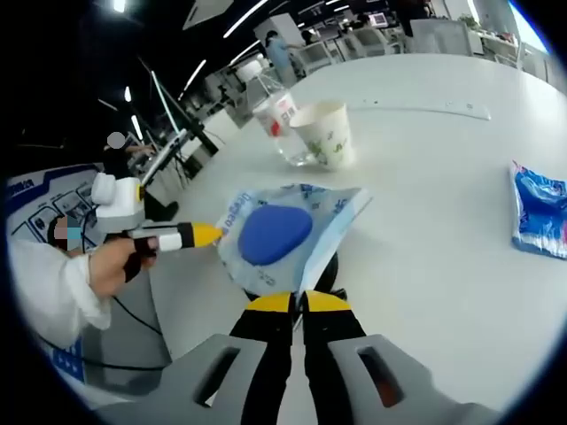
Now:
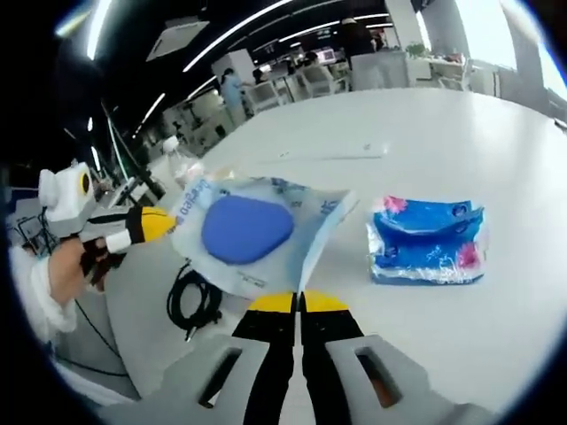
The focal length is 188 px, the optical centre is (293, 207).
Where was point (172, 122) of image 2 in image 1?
[216, 86]
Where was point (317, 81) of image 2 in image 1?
[370, 44]
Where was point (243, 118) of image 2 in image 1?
[293, 79]
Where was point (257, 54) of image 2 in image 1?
[303, 16]
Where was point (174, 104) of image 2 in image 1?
[217, 69]
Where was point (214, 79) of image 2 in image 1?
[258, 43]
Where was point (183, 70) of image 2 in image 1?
[224, 36]
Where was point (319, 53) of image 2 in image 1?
[370, 16]
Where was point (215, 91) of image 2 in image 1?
[260, 55]
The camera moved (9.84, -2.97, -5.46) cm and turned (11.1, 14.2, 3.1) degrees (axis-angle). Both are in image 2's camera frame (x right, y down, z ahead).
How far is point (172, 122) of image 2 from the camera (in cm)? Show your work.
In image 1: (216, 86)
Lens distortion: too large to triangulate
Estimated depth ≈ 395.8 cm
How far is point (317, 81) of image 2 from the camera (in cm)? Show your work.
In image 1: (370, 44)
Lens distortion: too large to triangulate
Estimated depth ≈ 225.1 cm
